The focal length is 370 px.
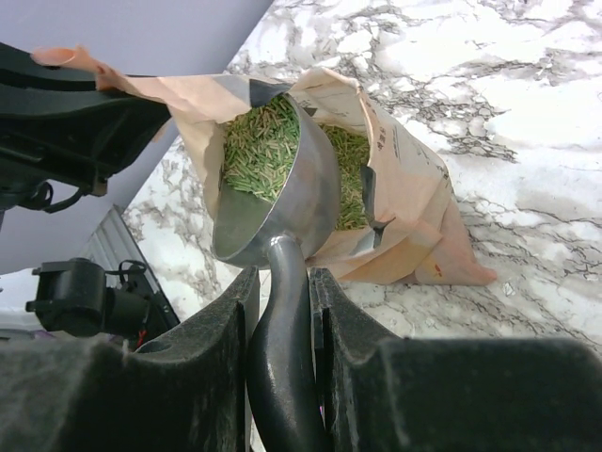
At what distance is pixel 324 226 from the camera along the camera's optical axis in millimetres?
169

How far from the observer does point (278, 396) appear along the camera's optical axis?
3.73 inches

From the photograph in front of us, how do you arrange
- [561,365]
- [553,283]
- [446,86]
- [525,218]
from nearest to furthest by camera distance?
[561,365]
[553,283]
[525,218]
[446,86]

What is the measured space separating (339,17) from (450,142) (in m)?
0.307

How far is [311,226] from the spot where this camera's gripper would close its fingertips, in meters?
0.026

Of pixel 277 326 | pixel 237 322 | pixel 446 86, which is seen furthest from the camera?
pixel 446 86

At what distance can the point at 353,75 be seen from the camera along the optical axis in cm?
49.1

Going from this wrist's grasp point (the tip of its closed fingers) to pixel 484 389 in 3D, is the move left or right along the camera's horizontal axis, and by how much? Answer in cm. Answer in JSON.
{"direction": "right", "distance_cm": 2.2}

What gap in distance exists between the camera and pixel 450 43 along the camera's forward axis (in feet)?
1.373

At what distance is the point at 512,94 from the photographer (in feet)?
1.164

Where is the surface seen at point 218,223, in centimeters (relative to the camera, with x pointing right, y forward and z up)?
(-4.7, 20.8, 0.2)

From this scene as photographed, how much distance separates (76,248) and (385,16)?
69.7 cm

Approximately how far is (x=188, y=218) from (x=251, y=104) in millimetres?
405

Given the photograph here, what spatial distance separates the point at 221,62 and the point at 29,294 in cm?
51.5

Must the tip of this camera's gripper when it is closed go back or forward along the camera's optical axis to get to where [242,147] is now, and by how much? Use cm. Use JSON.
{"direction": "forward", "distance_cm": 7.7}

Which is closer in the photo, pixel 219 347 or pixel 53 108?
pixel 219 347

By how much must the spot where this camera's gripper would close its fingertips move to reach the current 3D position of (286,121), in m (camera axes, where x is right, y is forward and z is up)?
(-0.002, 0.060, 0.078)

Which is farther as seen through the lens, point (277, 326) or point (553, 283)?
point (553, 283)

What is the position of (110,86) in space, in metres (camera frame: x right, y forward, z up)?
(-0.121, 0.231, 0.089)

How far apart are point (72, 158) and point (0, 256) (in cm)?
57.7

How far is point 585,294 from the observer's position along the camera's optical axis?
26.7 centimetres

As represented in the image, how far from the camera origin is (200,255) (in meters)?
0.532

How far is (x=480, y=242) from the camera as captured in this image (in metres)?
0.322

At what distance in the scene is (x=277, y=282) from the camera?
135 millimetres

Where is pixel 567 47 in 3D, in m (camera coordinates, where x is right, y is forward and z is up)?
(0.247, 0.341, 0.168)

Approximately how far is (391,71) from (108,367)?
0.483 m

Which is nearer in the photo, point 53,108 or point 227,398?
point 227,398
